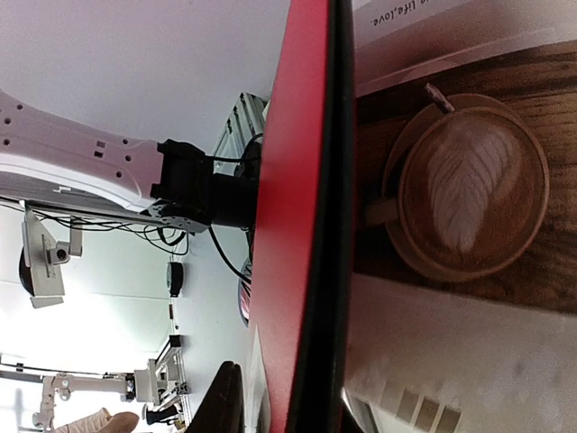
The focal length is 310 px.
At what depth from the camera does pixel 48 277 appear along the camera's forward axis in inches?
20.72

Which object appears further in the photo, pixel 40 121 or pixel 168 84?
pixel 168 84

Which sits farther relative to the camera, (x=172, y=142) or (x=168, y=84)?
(x=168, y=84)

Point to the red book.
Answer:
(302, 225)

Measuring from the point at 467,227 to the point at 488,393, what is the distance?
0.203 feet

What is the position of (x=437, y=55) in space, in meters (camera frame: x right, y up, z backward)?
(0.071, 0.074, -0.116)

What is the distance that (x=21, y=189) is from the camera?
449 mm

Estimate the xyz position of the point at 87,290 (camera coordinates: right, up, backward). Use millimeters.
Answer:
(-1004, -377, -1366)

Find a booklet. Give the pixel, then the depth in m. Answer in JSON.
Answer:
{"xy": [452, 360], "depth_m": 0.096}

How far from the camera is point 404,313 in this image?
0.396ft

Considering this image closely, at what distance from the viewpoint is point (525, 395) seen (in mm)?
69

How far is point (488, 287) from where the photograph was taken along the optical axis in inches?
3.57

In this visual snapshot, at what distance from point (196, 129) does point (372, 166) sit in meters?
0.428

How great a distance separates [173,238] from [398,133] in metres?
0.643

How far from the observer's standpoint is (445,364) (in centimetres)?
9.8

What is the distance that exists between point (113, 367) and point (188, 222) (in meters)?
1.634

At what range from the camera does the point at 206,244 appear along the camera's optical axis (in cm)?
57.2

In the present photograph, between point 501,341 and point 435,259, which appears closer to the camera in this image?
point 501,341

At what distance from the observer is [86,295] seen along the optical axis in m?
1.363
